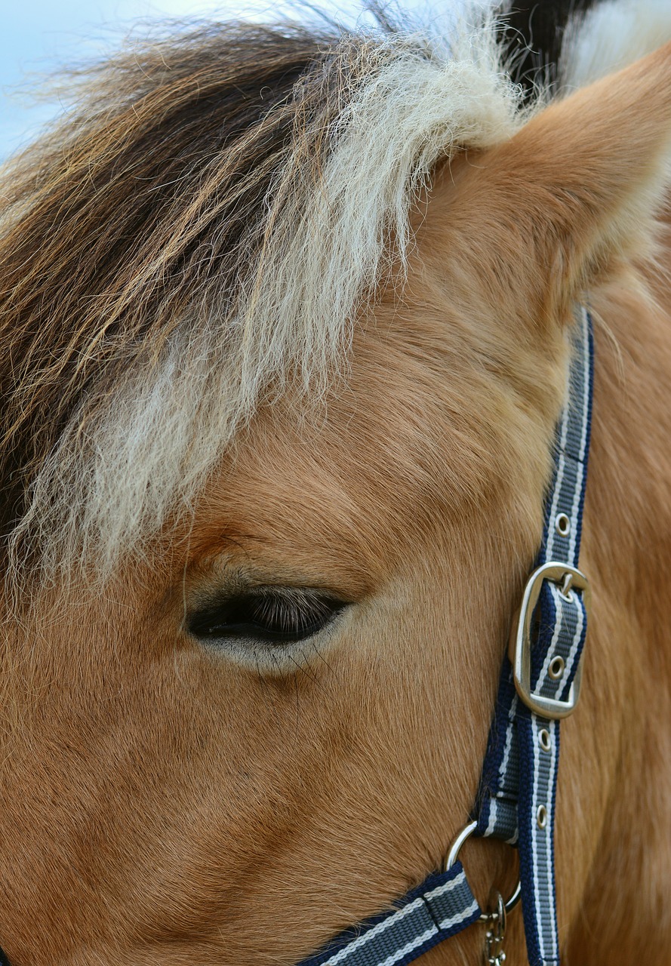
If I'm looking through this camera, how far away is the metal ring at pixel (454, 859)?
Answer:
I'd estimate 42 cm.
If I'm looking through this camera, how far away is the metal buckle at pixel (523, 640)?
Answer:
I'd estimate 42 cm.
Held next to each other, which is bigger, the metal buckle at pixel (523, 640) or the metal ring at pixel (454, 859)?
Answer:
the metal buckle
